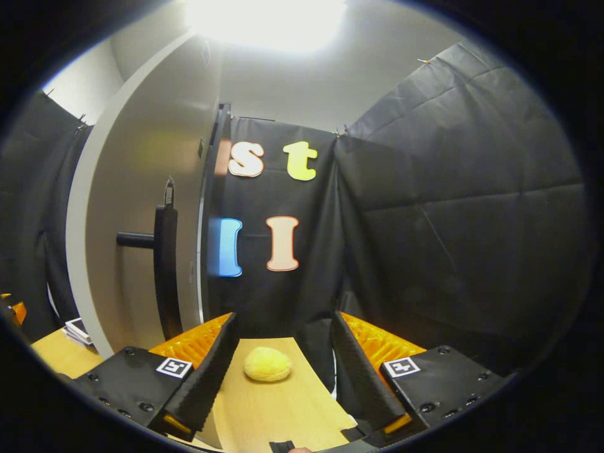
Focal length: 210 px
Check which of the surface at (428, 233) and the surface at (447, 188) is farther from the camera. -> the surface at (428, 233)
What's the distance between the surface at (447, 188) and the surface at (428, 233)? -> They're about 15.5 centimeters apart.
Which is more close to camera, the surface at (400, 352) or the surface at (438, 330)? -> Should be the surface at (400, 352).
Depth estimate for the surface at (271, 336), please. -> The surface at (271, 336) sits about 91.9 centimeters away.
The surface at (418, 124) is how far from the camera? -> About 51.3 centimeters.
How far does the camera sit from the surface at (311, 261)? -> Roughly 104.7 centimeters from the viewpoint.
